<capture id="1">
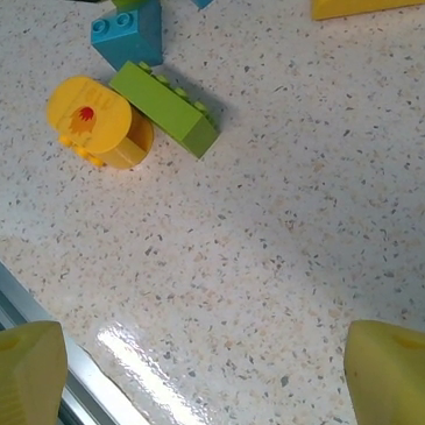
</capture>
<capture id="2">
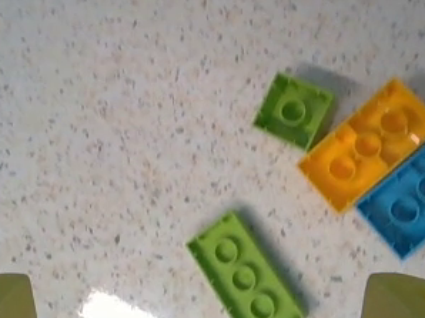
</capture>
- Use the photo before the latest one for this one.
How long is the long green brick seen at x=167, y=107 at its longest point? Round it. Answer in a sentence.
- The overall length of the long green brick seen at x=167, y=107 works out to 7 cm.
